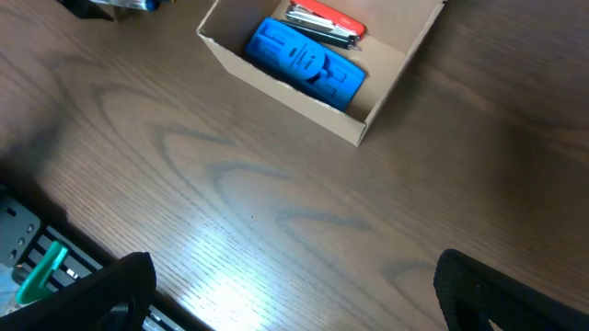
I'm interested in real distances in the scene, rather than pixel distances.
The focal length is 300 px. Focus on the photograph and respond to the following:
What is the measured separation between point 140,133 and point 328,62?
25.8 cm

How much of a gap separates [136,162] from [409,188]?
341 mm

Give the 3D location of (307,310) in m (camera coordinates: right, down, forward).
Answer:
(0.018, 0.165, 0.336)

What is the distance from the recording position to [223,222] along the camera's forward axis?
36.2cm

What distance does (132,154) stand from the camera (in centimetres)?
38.9

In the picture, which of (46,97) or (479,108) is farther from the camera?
(46,97)

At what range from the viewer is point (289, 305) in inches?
13.38

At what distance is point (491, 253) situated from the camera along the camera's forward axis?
12.65 inches

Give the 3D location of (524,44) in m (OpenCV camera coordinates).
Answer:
(0.273, -0.141, 0.347)

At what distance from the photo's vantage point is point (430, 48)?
360mm

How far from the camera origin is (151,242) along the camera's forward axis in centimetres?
37.0

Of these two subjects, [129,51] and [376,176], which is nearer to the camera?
[376,176]

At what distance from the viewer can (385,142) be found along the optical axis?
13.85 inches

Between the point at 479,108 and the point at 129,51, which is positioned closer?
the point at 479,108

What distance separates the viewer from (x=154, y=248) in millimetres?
368

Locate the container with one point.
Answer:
(276, 87)

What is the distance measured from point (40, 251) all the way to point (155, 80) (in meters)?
0.26

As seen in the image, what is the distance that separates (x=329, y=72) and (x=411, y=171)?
15.1 centimetres
